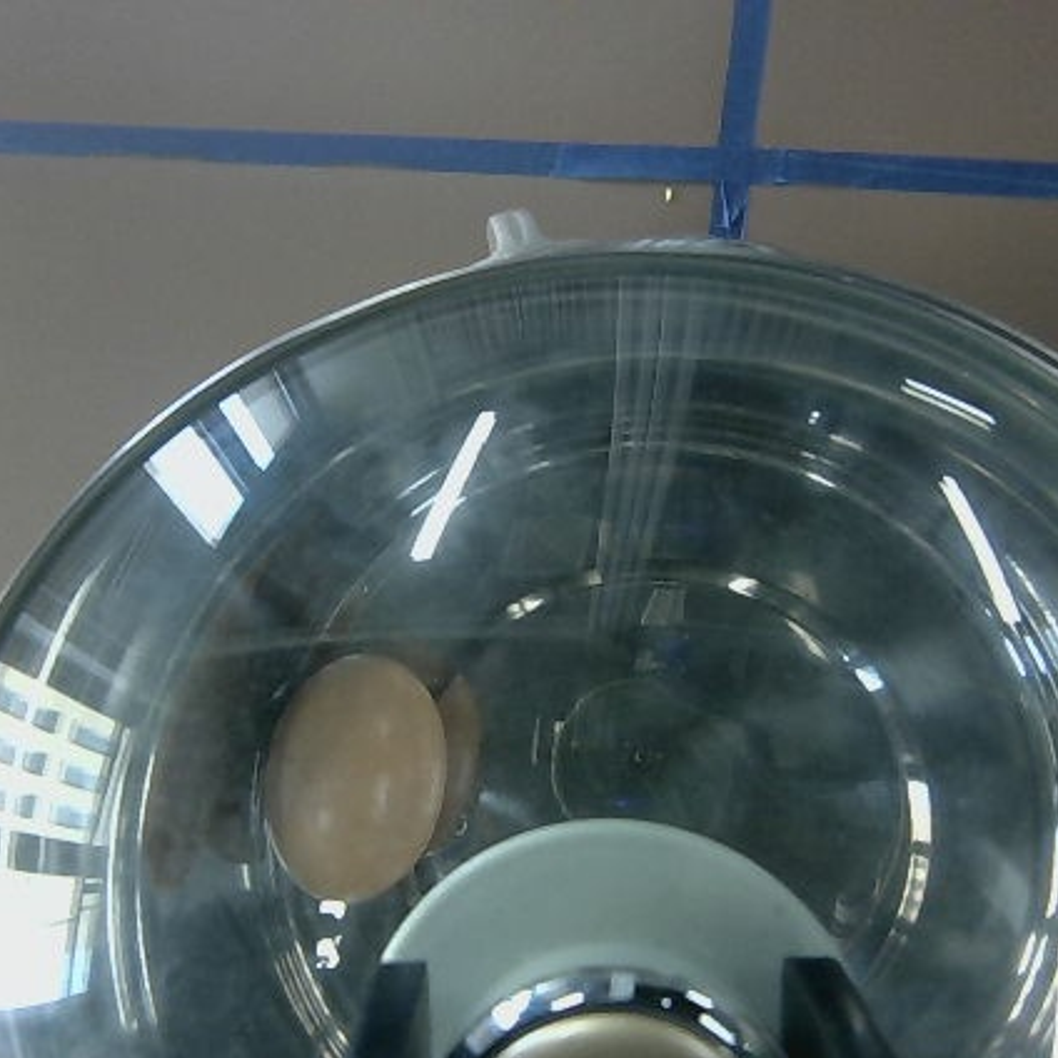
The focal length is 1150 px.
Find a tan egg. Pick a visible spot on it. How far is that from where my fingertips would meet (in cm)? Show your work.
Where the fingertips would meet: pixel (602, 1024), depth ≈ 16.0 cm
Tan egg: pixel (355, 767), depth ≈ 26.1 cm
Forward = object depth − fingertip depth = 26.1 − 16.0 = 10.1 cm
Right of the fingertips ≈ -4.9 cm
Down from the fingertips ≈ -2.0 cm
Straight-line distance = √(forward² + right² + down²) = √(10.1² + (-4.9)² + (-2.0)²) = 11.4 cm
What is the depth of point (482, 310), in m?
0.214
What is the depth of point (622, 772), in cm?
28.2
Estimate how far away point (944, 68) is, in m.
0.317
